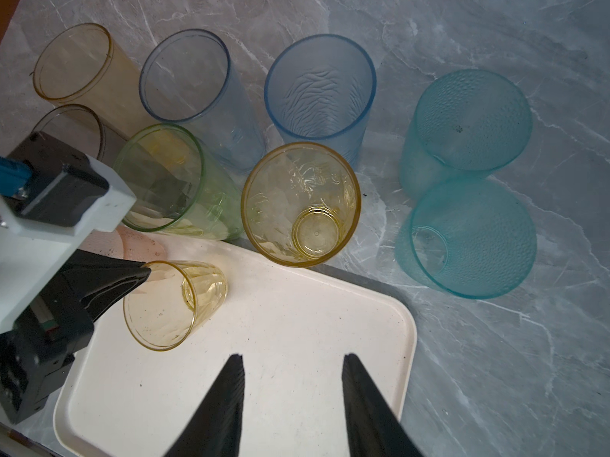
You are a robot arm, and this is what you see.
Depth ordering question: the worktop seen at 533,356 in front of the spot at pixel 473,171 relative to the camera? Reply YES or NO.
NO

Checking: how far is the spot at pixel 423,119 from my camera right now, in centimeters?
20.3 cm

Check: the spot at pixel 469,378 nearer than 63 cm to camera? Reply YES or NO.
YES

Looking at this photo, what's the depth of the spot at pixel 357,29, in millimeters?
351 mm

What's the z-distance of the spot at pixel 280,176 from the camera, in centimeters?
20.8 cm

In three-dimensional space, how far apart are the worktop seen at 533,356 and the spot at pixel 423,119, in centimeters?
24.4 cm

